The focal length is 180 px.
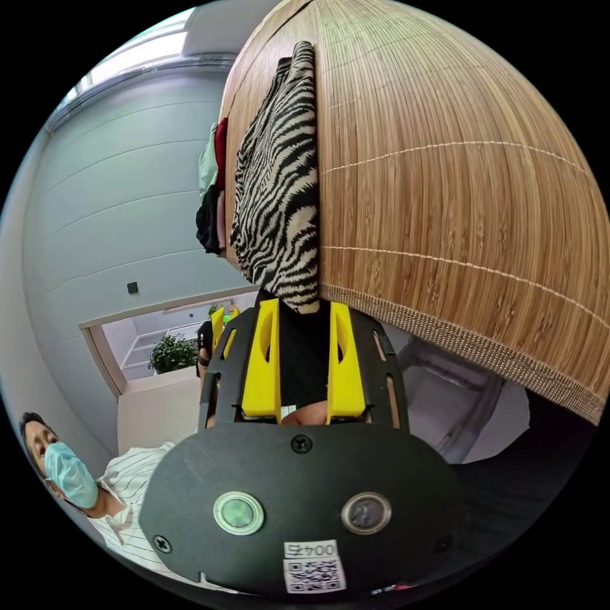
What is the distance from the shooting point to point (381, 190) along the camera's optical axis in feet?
0.294

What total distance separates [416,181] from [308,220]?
0.299 ft

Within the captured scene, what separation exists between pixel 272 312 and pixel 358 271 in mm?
68

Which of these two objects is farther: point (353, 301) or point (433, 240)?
point (353, 301)

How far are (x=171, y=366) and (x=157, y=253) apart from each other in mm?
1480

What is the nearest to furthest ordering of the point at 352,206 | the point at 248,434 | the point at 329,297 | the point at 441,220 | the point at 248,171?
the point at 248,434
the point at 441,220
the point at 352,206
the point at 329,297
the point at 248,171

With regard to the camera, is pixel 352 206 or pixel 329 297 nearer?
pixel 352 206

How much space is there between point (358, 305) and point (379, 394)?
0.252ft

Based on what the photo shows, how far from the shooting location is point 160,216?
972mm

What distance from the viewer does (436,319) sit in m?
0.082

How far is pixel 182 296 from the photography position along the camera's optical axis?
127.6 cm

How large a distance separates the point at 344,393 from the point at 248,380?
0.040 meters

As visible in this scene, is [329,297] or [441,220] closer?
[441,220]

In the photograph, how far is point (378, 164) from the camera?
8.4cm

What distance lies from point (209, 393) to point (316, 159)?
184mm

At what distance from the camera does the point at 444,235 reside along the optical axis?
0.067 m

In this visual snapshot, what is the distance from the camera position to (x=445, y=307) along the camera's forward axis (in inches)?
2.99

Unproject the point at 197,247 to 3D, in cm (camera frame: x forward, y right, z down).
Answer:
(123.6, -89.5, -52.0)

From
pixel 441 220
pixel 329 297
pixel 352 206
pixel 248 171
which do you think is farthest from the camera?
pixel 248 171

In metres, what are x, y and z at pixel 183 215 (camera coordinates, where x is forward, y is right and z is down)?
(1.079, -0.980, -0.753)

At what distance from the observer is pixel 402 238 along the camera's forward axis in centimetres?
8.9

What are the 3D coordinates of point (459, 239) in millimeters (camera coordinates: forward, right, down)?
(62, 72, -34)

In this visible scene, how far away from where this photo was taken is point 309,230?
143mm
